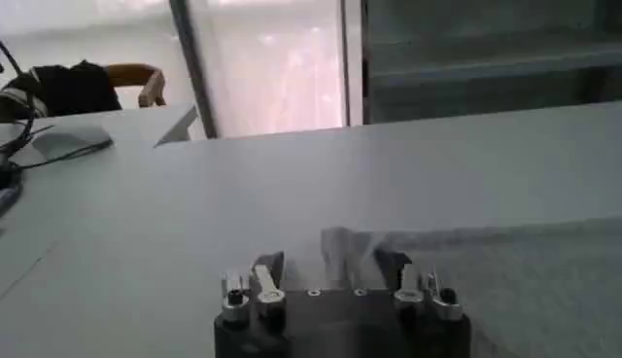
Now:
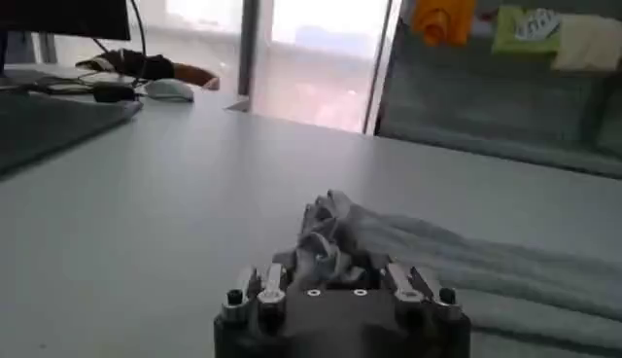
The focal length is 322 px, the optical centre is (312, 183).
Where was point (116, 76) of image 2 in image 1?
[7, 125]
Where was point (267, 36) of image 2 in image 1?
[204, 5]
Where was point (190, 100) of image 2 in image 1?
[107, 144]
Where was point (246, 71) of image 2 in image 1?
[191, 51]
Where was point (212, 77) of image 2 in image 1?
[153, 71]
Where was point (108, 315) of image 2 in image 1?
out of view
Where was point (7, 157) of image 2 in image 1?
out of view
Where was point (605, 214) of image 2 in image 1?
out of view
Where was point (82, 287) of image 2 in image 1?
out of view
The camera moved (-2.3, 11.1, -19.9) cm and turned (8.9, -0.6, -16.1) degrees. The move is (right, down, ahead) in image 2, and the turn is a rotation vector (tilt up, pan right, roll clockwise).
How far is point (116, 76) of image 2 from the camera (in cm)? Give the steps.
Same point in image 1: (7, 125)
Lens distortion: small
With the camera's turn undone = (7, 125) rotated by (-8.9, 0.6, 16.1) degrees = (44, 97)
Shift in x = 44 - 116 = -72 px
Pixels from centre = 44 - 312 = -268 px
Depth = (focal length * move right - pixels from centre * move ahead) / shift = (322 * (-2.3) - (-268) * (-19.9)) / (-72) = (-740.6 - 5333.2) / (-72) = -6073.8 / (-72) = 84.4 cm
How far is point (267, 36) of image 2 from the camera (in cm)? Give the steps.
Same point in image 1: (204, 5)
Lens distortion: small
With the camera's turn undone = (204, 5) rotated by (-8.9, 0.6, 16.1) degrees = (258, 45)
Shift in x = 258 - 267 = -9 px, too small to triangulate
Depth by eye: about 168.4 cm
